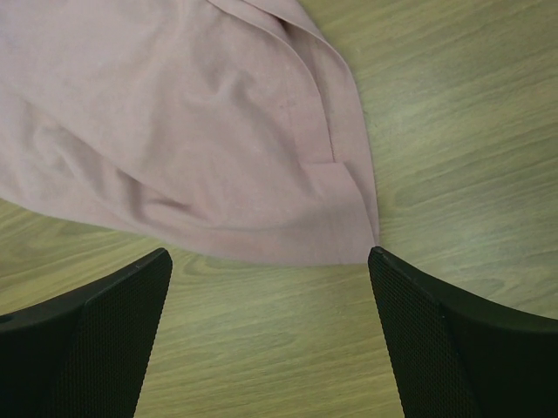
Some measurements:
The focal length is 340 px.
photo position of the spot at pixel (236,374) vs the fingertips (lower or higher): lower
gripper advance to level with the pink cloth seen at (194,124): 14.1 centimeters
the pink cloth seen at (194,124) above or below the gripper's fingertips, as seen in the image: above
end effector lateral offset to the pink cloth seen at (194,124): left by 6.0 centimeters
